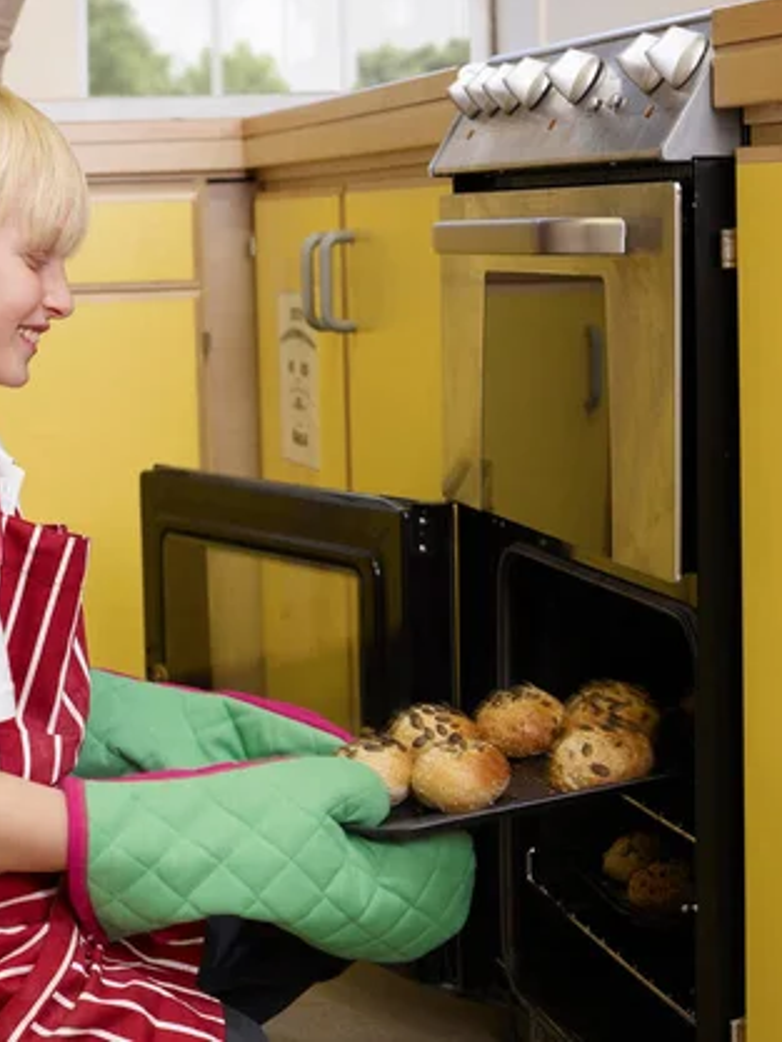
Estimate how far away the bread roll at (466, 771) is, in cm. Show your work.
Endpoints: (410, 776), (510, 776)
Real size ≈ 6.6 cm
Apparent size = 510 - 410 = 100 px
Focal length ≈ 2060 px
Depth = focal length × real size / apparent size = 2060 × 6.6 / 100 = 136.0 cm
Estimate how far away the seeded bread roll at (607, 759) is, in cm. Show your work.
Endpoints: (547, 764), (653, 747)
Real size ≈ 7.1 cm
Apparent size = √((653 - 547)² + (764 - 747)²) = 107 px
Depth = focal length × real size / apparent size = 2060 × 7.1 / 107 = 136.7 cm
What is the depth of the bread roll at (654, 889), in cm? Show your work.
Endpoints: (625, 887), (692, 887)
Real size ≈ 5.2 cm
Apparent size = 692 - 625 = 67 px
Depth = focal length × real size / apparent size = 2060 × 5.2 / 67 = 159.9 cm
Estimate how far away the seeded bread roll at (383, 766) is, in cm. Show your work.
Endpoints: (347, 743), (406, 799)
Real size ≈ 5.4 cm
Apparent size = √((406 - 347)² + (799 - 743)²) = 81 px
Depth = focal length × real size / apparent size = 2060 × 5.4 / 81 = 137.3 cm
